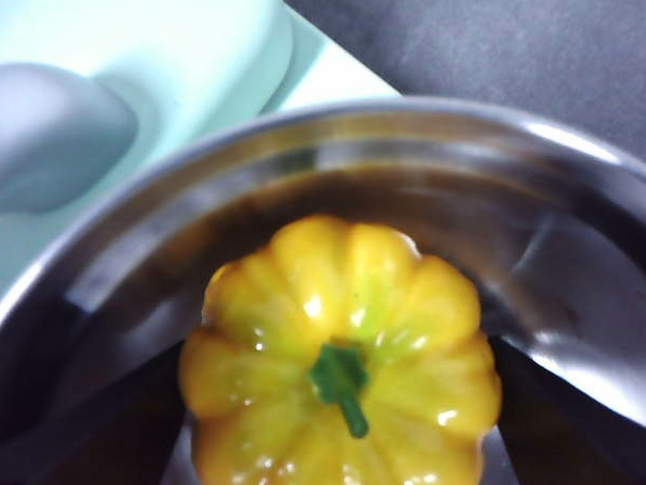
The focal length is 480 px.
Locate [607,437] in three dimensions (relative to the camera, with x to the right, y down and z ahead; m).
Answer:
(0.045, 0.031, 0.075)

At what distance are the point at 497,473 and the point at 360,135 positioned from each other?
0.376ft

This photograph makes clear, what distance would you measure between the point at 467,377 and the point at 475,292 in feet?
0.064

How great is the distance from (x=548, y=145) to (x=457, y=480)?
0.062m

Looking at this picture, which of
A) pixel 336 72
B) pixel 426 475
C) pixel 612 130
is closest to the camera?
pixel 426 475

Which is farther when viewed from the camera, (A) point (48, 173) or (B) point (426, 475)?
(A) point (48, 173)

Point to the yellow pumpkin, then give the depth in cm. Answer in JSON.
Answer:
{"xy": [340, 307], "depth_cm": 9.6}

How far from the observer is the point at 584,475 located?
7.8cm

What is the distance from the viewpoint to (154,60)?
0.430ft

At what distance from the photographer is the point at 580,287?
10.9 cm

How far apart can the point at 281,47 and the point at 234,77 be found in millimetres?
21

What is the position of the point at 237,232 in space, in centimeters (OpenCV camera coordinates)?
(-2.0, -0.2, 11.2)

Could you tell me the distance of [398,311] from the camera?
0.097 m

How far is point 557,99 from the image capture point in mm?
219

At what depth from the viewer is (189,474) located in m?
0.153

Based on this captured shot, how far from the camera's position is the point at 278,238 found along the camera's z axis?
10.4 cm

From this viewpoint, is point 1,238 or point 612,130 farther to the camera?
point 612,130

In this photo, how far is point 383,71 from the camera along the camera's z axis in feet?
0.729
